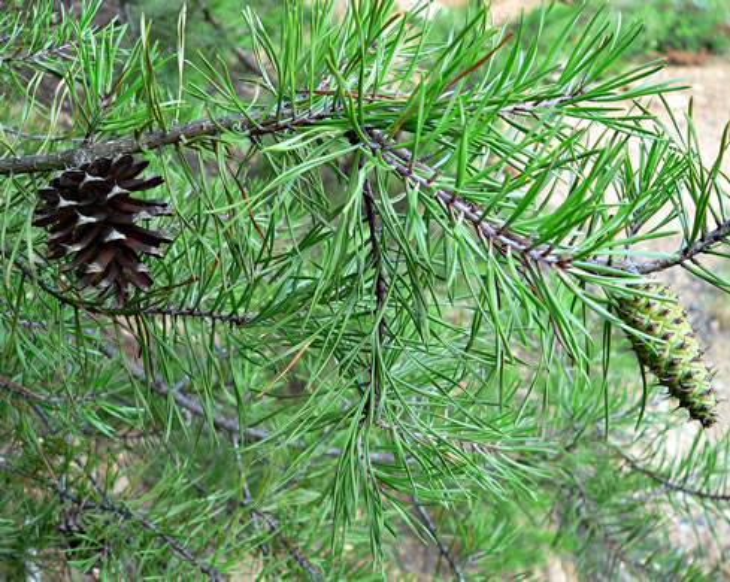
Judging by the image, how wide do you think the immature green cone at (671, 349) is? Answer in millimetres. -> about 21 millimetres
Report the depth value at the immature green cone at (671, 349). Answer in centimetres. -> about 39.6 centimetres
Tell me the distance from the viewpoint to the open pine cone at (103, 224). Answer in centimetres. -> about 41.4 centimetres
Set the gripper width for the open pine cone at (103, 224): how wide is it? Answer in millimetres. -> about 54 millimetres
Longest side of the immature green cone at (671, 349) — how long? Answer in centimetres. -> about 5.7 centimetres
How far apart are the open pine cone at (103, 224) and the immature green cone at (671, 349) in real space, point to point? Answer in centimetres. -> about 21.4 centimetres
